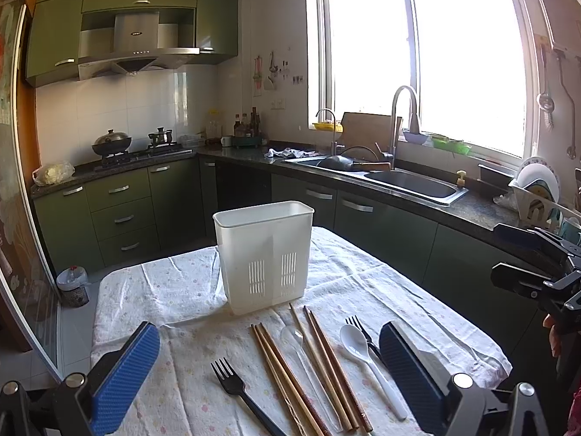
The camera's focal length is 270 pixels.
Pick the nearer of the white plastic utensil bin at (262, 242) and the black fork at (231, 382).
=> black fork
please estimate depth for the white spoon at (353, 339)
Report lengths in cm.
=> 35.7
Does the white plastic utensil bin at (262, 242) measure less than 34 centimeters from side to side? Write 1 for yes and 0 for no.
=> 1
